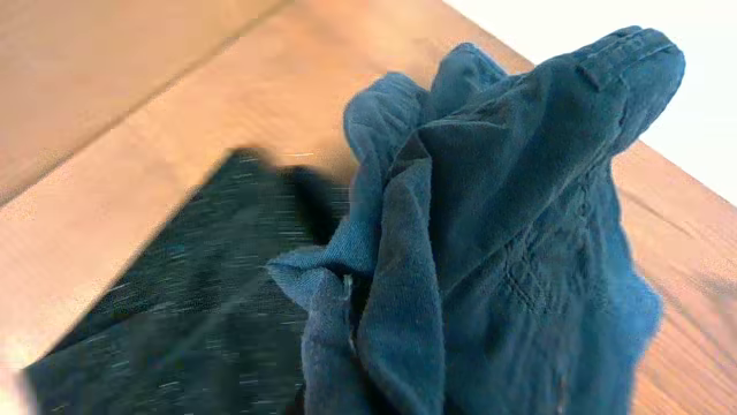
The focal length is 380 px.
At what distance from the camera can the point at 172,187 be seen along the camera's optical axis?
0.339m

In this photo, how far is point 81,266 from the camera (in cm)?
30.8

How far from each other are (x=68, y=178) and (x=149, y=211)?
0.082 metres

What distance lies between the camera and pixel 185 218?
32.9 cm

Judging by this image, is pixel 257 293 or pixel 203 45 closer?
pixel 257 293

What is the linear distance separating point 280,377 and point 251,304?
0.061m

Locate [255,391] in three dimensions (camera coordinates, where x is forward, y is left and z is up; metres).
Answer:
(0.285, 0.089, -0.140)

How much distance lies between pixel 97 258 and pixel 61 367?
0.275 ft

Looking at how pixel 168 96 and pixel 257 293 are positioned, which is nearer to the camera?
pixel 257 293

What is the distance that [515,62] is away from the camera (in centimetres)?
41.7

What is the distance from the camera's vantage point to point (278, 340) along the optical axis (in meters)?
0.298

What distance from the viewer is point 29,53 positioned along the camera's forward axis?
287 millimetres

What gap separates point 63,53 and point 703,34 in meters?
0.511

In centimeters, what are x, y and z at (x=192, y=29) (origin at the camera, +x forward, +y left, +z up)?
(37.6, 18.1, 18.1)

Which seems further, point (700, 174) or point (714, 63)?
point (700, 174)

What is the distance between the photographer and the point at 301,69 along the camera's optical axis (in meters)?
0.394

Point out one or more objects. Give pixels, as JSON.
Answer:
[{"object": "dark blue garment", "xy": [506, 219]}]

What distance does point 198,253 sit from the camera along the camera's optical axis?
1.045 ft
